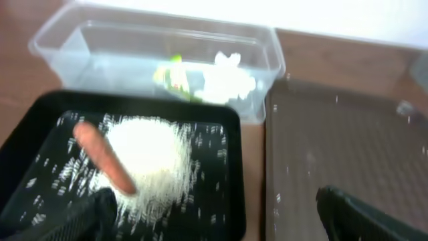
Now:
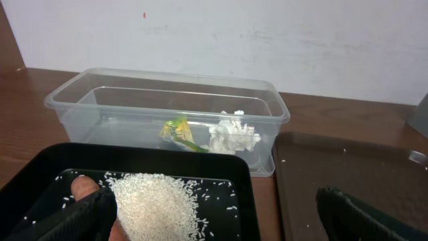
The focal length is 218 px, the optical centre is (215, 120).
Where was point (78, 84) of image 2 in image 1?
[61, 25]
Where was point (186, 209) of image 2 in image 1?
[181, 154]
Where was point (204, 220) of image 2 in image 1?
[196, 164]
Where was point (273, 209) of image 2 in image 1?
[259, 154]
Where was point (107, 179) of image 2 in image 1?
[106, 124]
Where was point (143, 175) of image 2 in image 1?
[140, 118]
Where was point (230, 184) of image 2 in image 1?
[222, 130]
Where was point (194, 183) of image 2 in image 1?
[188, 129]
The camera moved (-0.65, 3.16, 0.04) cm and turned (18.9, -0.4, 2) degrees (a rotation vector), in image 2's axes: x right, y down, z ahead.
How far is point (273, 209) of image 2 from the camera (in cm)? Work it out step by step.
Match in image 1: (259, 154)
Lens distortion: small
Without the rotation = (259, 154) rotated by (-18.9, 0.4, -2) degrees = (268, 233)
Disparity in y = 233 − 209 = 24 px
Pixels from centre = 233 − 120 = 113 px
Depth = (focal length × move down − pixels from centre × move ahead) ÷ disparity = (218 × 3.16 − 113 × 0.04) ÷ 24 = (688.88 − 4.52) ÷ 24 = 684.36 ÷ 24 = 28.5 cm
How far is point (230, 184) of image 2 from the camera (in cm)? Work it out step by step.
Match in image 1: (222, 130)
Lens distortion: small
Without the rotation = (222, 130) rotated by (-18.9, 0.4, -2) degrees = (226, 206)
Disparity in y = 206 − 184 = 22 px
Pixels from centre = 206 − 120 = 86 px
Depth = (focal length × move down − pixels from centre × move ahead) ÷ disparity = (218 × 3.16 − 86 × 0.04) ÷ 22 = (688.88 − 3.44) ÷ 22 = 685.44 ÷ 22 = 31.2 cm
